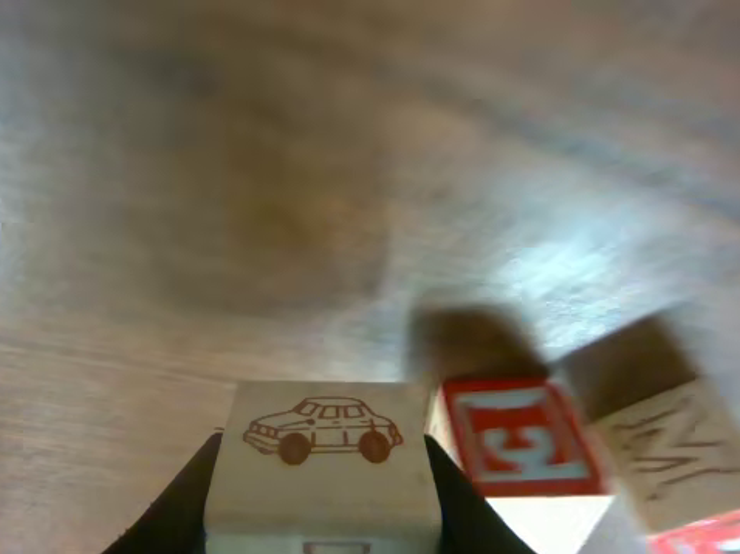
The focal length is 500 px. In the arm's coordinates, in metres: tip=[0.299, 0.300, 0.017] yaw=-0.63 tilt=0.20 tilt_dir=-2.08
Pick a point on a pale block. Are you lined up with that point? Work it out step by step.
Pale block: pixel (321, 486)
Where the gripper would land: (316, 359)
Error right in the image ≈ 0.001 m
Error up in the image ≈ 0.018 m, ignoring height (the point only appears below the landing spot because of the viewpoint)
Image right, in the arm's axes = (cos(yaw), sin(yaw)) = (cos(-0.63), sin(-0.63)) = (0.808, -0.589)
Image up, in the arm's axes = (-sin(yaw), cos(yaw)) = (0.589, 0.808)
Move = error right * image right + error up * image up = 0.001 * (0.808, -0.589) + 0.018 * (0.589, 0.808) = (0.011, 0.014) m
Target = tip + move = (0.299, 0.300) + (0.011, 0.014) = (0.310, 0.314) m
Distance to move = sqrt(0.011^2 + 0.014^2) = 0.018 m
Lined up (within 0.02 m)? 0.018 < 0.02, so yes
